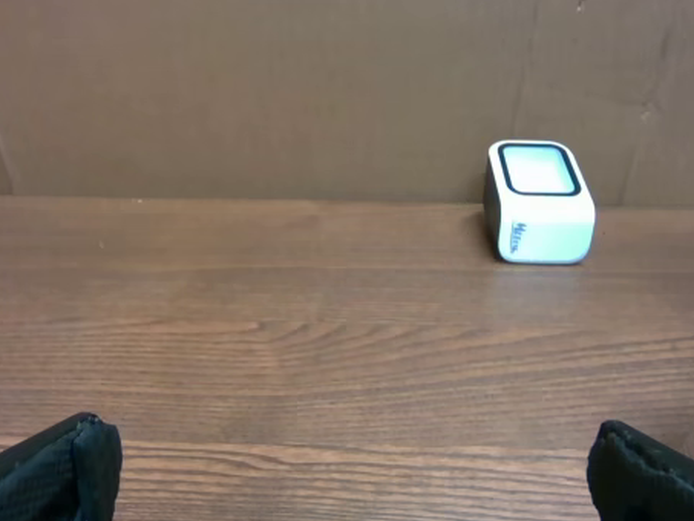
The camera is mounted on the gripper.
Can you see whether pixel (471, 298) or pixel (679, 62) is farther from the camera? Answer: pixel (679, 62)
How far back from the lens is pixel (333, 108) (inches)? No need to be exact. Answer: 23
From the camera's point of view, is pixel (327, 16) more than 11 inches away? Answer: yep
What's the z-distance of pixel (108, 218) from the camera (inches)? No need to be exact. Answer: 23
